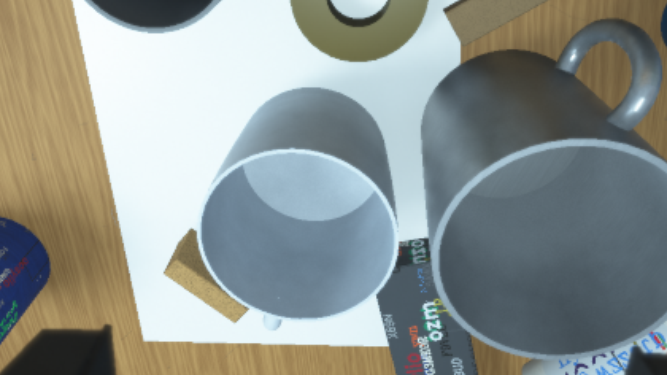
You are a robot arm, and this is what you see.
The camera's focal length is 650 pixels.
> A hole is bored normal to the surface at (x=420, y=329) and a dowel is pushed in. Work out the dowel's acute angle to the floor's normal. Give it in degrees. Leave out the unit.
0
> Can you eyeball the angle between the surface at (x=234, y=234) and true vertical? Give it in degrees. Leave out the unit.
2
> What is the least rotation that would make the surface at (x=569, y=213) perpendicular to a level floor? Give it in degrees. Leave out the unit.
2
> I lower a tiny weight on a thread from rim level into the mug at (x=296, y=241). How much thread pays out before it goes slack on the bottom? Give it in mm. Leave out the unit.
88
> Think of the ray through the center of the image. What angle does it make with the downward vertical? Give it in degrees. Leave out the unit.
28
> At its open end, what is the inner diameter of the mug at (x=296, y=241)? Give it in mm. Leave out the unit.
90
